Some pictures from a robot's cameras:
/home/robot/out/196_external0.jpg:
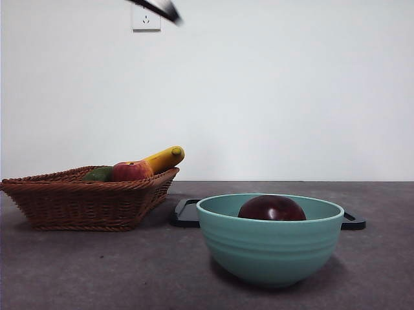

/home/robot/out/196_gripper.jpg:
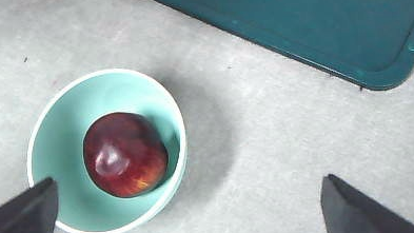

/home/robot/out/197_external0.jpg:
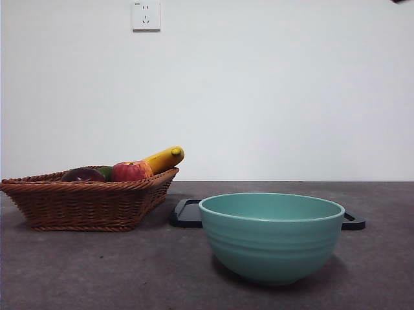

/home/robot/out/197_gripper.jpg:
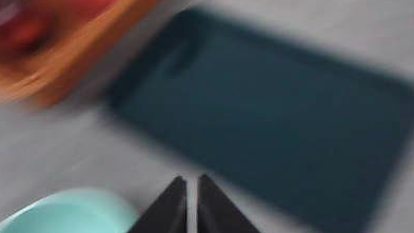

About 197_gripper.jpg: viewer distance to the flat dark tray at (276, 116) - 41.7 cm
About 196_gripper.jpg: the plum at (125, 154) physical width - 5.6 cm
